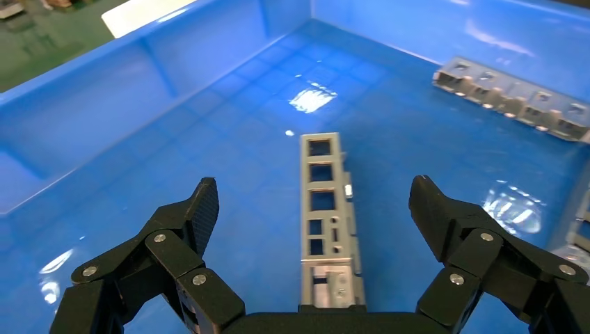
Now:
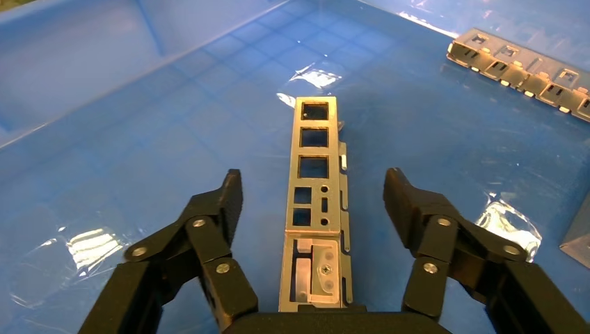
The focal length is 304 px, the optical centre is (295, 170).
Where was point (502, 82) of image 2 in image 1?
[485, 105]
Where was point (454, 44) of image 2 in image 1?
[439, 73]
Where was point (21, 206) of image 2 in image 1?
[58, 249]
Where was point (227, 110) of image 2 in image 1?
[237, 146]
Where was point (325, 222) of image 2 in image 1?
[336, 250]
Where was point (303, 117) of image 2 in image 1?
[309, 153]
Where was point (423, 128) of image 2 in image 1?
[417, 154]
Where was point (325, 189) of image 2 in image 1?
[334, 220]
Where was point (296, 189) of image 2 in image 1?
[308, 222]
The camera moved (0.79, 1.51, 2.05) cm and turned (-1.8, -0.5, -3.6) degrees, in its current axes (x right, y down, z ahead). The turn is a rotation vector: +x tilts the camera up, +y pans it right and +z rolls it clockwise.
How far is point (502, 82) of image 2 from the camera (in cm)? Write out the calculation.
Match in image 1: (485, 105)
Lens distortion: small
Corrected for the turn = (485, 105) rotated by (1.8, 0.5, 3.6) degrees = (494, 107)
Parallax in y = 107 - 82 = 25 px
Pixels from centre = 107 - 170 = -63 px
Depth = (focal length · move down - pixels from centre · move ahead) / parallax = (304 · 1.51 - (-63) · 2.05) / 25 = (459.04 - (-129.15)) / 25 = 588.19 / 25 = 23.5 cm
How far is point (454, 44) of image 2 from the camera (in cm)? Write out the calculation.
Match in image 1: (439, 73)
Lens distortion: small
Corrected for the turn = (439, 73) rotated by (1.8, 0.5, 3.6) degrees = (450, 71)
Parallax in y = 71 - 44 = 27 px
Pixels from centre = 71 - 170 = -99 px
Depth = (focal length · move down - pixels from centre · move ahead) / parallax = (304 · 1.51 - (-99) · 2.05) / 27 = (459.04 - (-202.95)) / 27 = 661.99 / 27 = 24.5 cm
